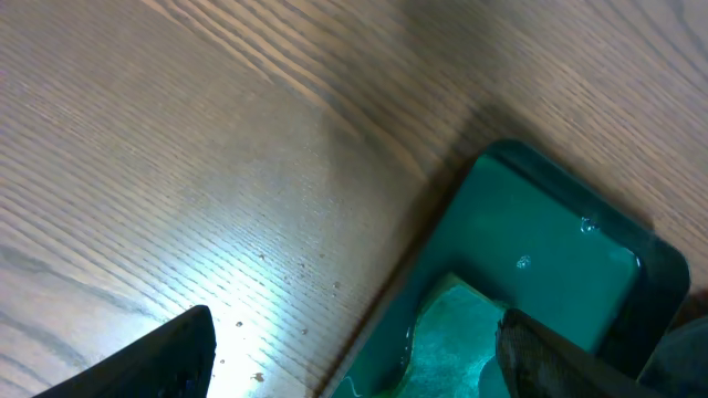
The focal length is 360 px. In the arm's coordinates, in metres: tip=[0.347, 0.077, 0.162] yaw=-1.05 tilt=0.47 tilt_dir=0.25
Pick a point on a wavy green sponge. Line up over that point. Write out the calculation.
Wavy green sponge: pixel (454, 331)
Spot straight below the gripper: (323, 244)
Offset right in the picture ~ 0.090 m
Offset up in the picture ~ -0.058 m
Picture right, in the arm's axes = (cos(yaw), sin(yaw)) = (cos(-1.05), sin(-1.05)) = (0.498, -0.867)
Picture up, in the arm's axes = (-sin(yaw), cos(yaw)) = (0.867, 0.498)
Move = offset right * picture right + offset up * picture up = 0.090 * (0.498, -0.867) + (-0.058) * (0.867, 0.498) = (-0.005, -0.107) m
Goal = tip + move = (0.347, 0.077) + (-0.005, -0.107) = (0.342, -0.030) m
Distance to move = sqrt((-0.005)**2 + (-0.107)**2) = 0.107 m
Already lined up (within 0.02 m)? 0.107 >= 0.02, so no
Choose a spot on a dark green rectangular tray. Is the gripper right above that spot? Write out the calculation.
Dark green rectangular tray: pixel (542, 242)
Spot straight below the gripper: (323, 244)
Offset right in the picture ~ 0.173 m
Offset up in the picture ~ 0.001 m
Picture right, in the arm's axes = (cos(yaw), sin(yaw)) = (cos(-1.05), sin(-1.05)) = (0.498, -0.867)
Picture up, in the arm's axes = (-sin(yaw), cos(yaw)) = (0.867, 0.498)
Move = offset right * picture right + offset up * picture up = 0.173 * (0.498, -0.867) + 0.001 * (0.867, 0.498) = (0.087, -0.149) m
Goal = tip + move = (0.347, 0.077) + (0.087, -0.149) = (0.434, -0.072) m
Distance to move = sqrt(0.087**2 + (-0.149)**2) = 0.173 m
Lined up (within 0.02 m)? 0.173 >= 0.02, so no
